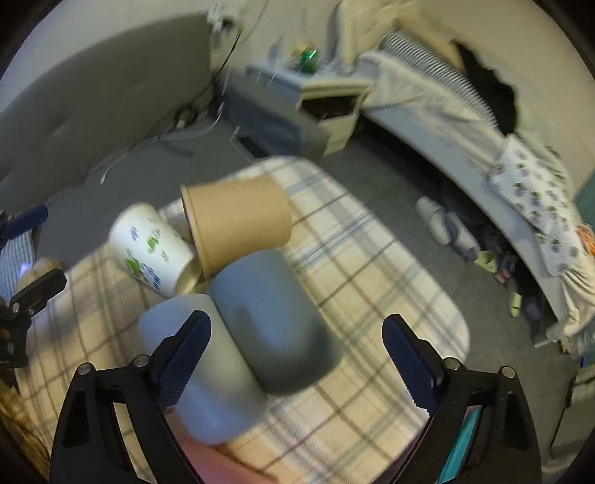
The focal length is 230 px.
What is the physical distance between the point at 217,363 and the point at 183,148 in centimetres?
69.5

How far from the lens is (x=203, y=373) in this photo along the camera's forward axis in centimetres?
12.0

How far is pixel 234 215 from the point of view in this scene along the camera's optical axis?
0.582 feet

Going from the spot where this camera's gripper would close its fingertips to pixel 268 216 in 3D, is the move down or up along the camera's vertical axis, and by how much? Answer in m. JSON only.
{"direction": "up", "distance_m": 0.065}

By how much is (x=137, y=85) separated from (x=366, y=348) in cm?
88.6

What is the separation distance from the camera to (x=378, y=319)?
0.225 metres

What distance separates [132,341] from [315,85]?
0.913 meters

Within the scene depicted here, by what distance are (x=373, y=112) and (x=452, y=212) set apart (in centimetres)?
71.8

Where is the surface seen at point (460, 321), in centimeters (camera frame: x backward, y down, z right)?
(-23.5, 9.3, 21.5)

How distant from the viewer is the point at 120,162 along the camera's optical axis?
1.803 ft

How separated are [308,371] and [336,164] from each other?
3.823ft

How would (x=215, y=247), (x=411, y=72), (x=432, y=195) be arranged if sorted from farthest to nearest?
(x=432, y=195)
(x=411, y=72)
(x=215, y=247)

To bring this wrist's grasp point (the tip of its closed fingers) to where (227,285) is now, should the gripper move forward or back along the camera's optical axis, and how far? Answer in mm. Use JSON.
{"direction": "forward", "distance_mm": 27}

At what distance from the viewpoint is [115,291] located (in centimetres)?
19.1

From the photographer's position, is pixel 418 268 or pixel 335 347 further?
pixel 418 268

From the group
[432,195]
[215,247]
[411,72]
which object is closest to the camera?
[215,247]

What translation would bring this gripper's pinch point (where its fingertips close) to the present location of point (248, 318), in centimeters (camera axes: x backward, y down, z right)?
(-1.7, 0.9, -3.4)

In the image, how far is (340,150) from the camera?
1230 mm

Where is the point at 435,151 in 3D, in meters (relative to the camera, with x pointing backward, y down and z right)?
(-0.883, -0.473, 0.661)

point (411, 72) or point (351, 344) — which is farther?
point (411, 72)

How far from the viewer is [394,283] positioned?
25.1 cm

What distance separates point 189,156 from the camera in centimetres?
59.5

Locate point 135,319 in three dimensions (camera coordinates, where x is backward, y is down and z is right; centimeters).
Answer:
(-18.3, 7.0, -16.4)

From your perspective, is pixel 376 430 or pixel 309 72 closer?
pixel 376 430

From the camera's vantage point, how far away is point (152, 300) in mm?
197

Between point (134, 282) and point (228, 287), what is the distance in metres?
0.137

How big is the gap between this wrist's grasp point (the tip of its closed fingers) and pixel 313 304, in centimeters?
3.9
